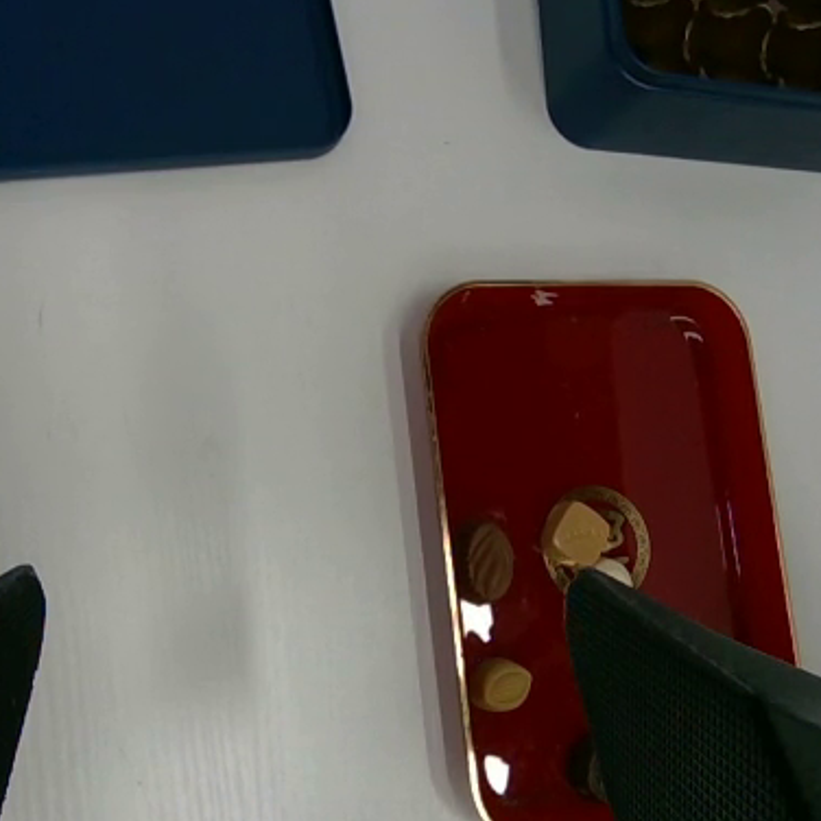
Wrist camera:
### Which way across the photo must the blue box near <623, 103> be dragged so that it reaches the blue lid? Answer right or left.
left

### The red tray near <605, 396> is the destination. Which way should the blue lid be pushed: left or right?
right

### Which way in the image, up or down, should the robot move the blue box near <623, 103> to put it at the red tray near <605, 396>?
down

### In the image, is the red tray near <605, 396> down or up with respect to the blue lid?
down

